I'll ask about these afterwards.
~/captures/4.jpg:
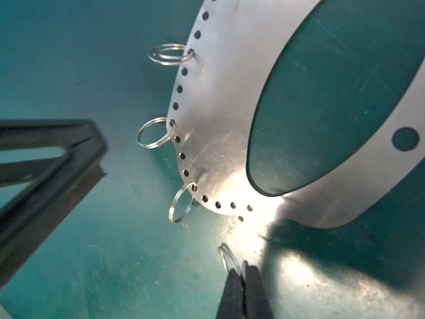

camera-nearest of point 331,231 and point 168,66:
point 331,231
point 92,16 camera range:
165 mm
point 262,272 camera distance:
121 mm
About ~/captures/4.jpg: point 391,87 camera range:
79 mm
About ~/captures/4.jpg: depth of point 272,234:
115 mm
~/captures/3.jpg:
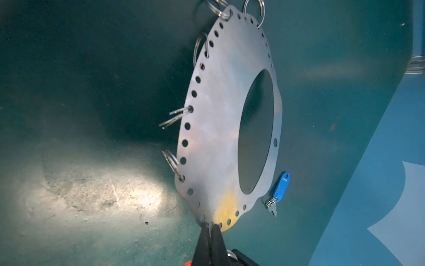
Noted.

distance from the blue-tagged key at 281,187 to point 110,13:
271 mm
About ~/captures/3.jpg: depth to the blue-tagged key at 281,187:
244 mm
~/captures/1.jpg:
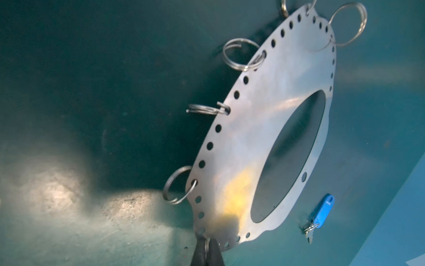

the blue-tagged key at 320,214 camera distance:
227 mm
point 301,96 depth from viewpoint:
137 mm
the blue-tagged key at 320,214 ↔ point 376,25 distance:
206 mm
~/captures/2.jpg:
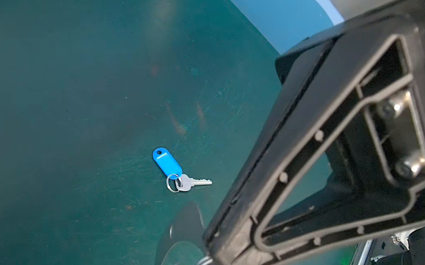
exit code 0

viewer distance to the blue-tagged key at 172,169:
355 mm
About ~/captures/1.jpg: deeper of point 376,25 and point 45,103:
point 376,25
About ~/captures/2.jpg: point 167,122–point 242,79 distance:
181 mm
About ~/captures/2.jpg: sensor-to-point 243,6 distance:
645 mm
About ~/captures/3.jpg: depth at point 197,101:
98 mm
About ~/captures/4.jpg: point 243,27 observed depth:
107 mm
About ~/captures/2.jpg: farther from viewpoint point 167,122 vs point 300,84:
point 167,122
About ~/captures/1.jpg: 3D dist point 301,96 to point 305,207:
147 mm
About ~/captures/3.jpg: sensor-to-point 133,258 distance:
147 mm
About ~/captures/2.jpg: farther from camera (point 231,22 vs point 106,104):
point 231,22
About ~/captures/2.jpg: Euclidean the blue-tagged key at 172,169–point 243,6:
436 mm
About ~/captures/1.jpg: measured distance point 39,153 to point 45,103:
21 mm
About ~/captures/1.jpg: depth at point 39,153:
69 mm
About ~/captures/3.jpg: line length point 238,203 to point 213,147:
62 mm
